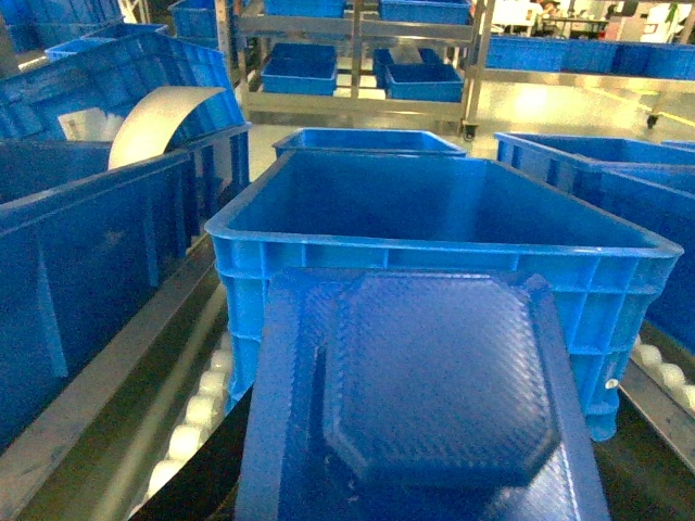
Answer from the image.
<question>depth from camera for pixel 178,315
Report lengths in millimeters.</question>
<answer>around 477 millimeters</answer>
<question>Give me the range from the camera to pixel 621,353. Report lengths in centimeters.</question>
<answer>around 32.2 centimeters</answer>
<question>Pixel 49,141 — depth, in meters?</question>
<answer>around 0.625 meters</answer>
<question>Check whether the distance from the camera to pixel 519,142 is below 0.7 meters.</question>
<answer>no</answer>
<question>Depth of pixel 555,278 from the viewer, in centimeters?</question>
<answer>around 28.6 centimeters</answer>
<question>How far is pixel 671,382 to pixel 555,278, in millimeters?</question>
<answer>around 265 millimeters</answer>
